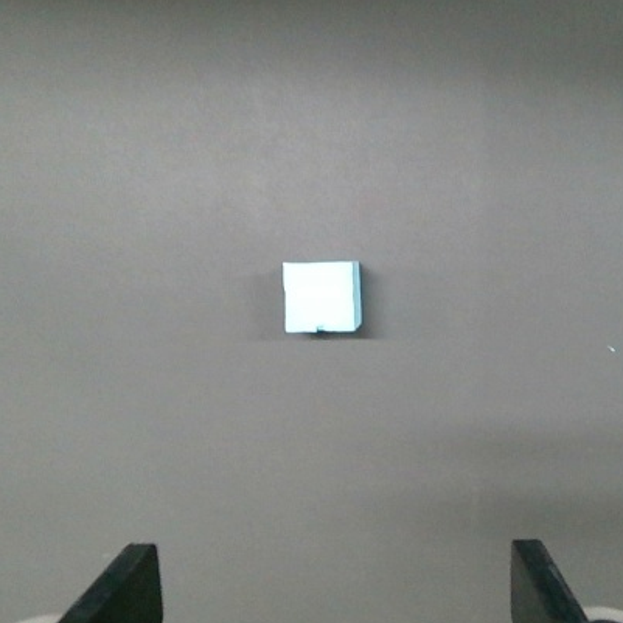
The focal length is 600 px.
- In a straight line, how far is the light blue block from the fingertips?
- 39.0 centimetres
